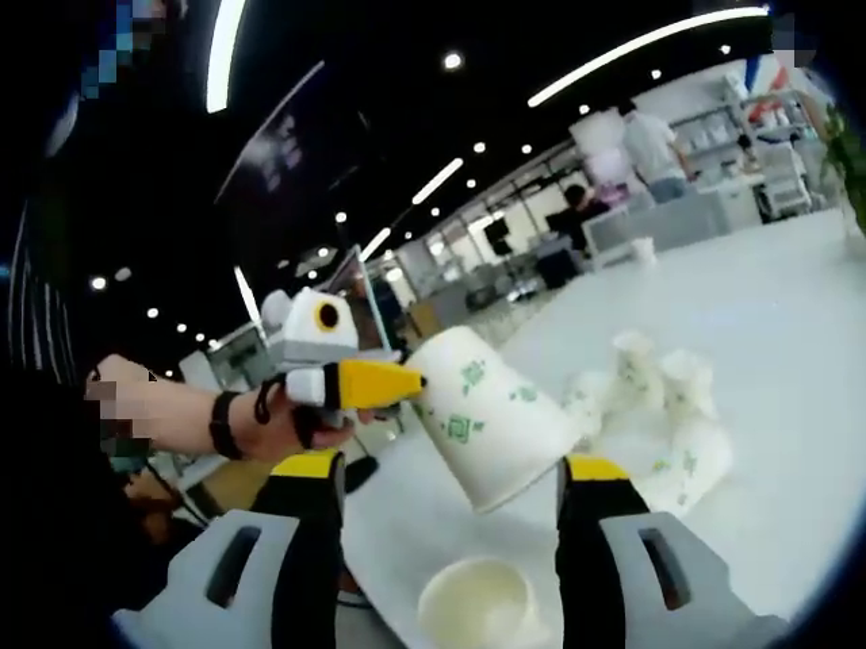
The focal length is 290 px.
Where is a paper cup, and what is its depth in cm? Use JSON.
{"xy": [497, 431], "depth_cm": 11.8}
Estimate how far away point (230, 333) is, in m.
4.57
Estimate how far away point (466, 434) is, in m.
0.12
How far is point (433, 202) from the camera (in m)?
5.33
